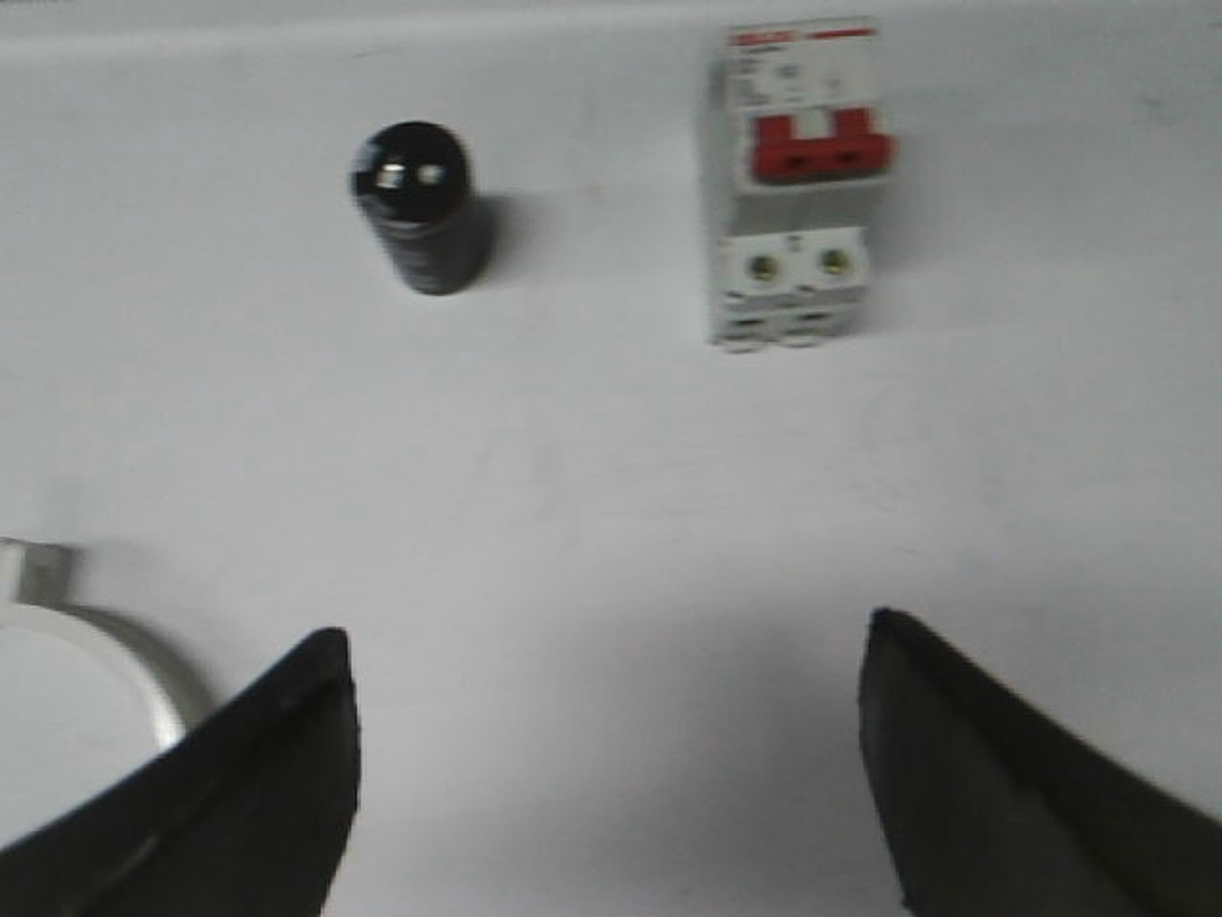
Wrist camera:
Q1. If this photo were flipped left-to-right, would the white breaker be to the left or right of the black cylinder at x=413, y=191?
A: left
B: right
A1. A

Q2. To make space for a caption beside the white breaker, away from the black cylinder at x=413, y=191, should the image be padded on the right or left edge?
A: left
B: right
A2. B

